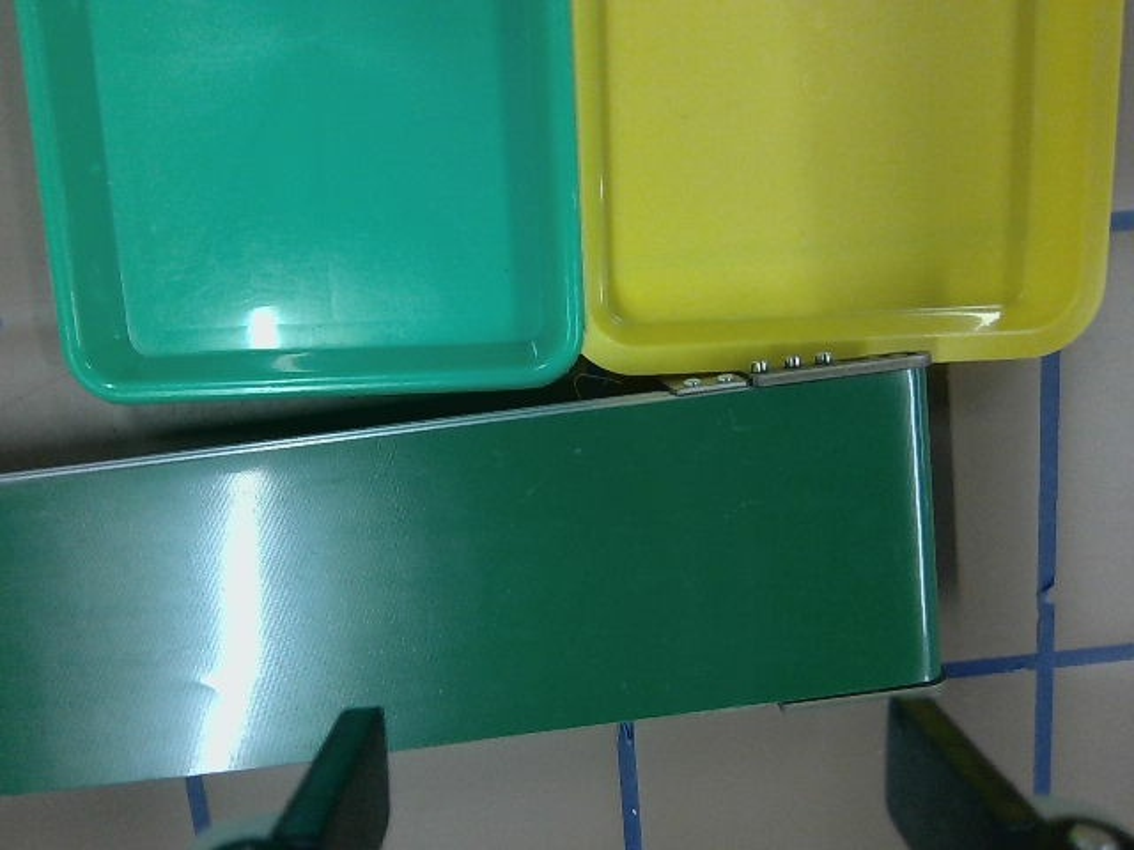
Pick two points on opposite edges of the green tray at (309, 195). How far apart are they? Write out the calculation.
Physical size: about 25.0 cm
Opposite edges: (43, 202), (576, 183)
Size in the image = sqrt((576 - 43)^2 + (202 - 183)^2) = 533 px
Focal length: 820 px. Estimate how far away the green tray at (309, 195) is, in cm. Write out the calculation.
Distance = focal length * physical size / size in the image = 820 * 25.0 / 533 = 38.5 cm
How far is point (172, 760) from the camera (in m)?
0.39
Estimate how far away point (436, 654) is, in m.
0.38
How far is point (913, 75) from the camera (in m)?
0.40
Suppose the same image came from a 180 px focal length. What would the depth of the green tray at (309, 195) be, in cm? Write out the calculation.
Distance = focal length * physical size / size in the image = 180 * 25.0 / 533 = 8.4 cm
